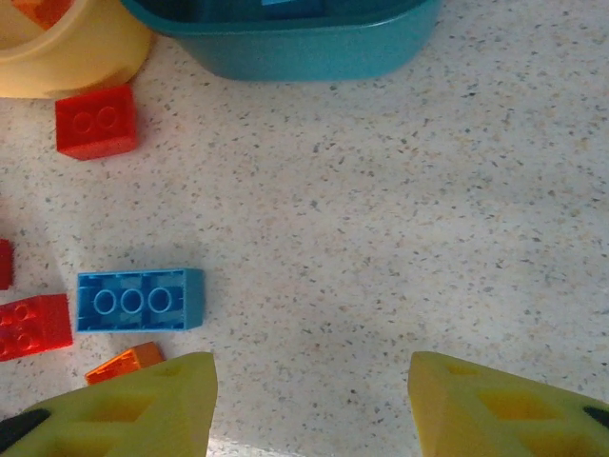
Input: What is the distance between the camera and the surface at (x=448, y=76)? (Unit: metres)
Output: About 0.201 metres from the camera.
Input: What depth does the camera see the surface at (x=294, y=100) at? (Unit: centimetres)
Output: Roughly 21.5 centimetres from the viewpoint.
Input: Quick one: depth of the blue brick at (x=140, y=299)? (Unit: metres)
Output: That's 0.195 metres.
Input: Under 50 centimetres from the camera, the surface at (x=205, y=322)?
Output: Yes
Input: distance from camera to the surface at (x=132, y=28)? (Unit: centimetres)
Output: The camera is 20.3 centimetres from the surface at (x=132, y=28).
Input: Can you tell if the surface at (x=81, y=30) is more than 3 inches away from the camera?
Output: Yes
